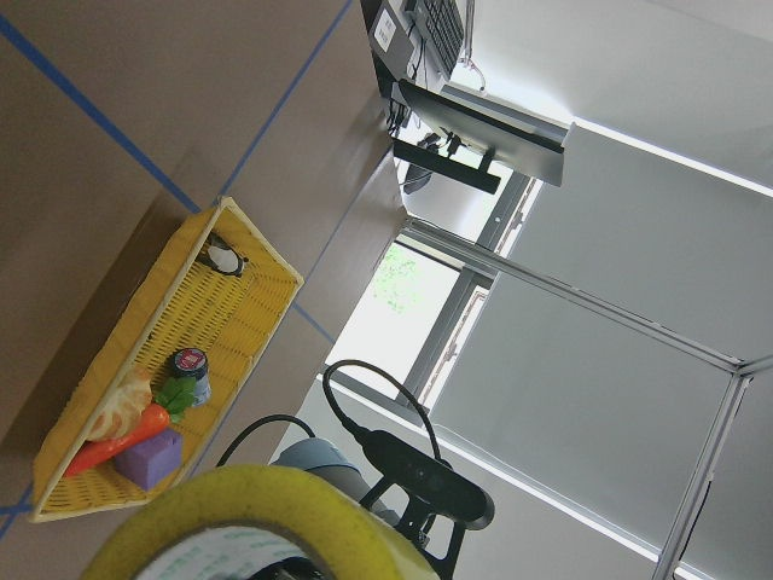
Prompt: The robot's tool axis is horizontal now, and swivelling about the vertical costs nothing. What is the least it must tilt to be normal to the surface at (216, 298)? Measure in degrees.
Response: 86

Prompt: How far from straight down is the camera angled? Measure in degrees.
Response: 76

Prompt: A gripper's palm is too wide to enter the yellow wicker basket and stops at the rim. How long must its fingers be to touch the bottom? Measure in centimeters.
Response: 6.6

